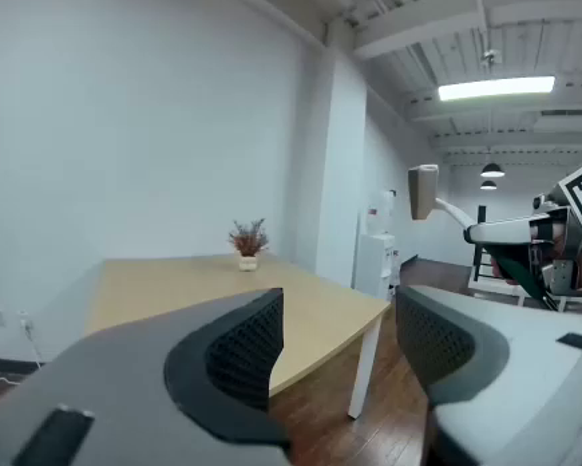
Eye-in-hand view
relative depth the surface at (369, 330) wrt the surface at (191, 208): -1.4 feet.
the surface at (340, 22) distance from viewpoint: 4.1 feet.
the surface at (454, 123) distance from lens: 8.9 feet.
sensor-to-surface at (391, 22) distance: 3.5 feet.
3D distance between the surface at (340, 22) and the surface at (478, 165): 15.4 feet.
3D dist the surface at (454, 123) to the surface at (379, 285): 11.7 feet.
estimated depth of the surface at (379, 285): 6.1 feet.
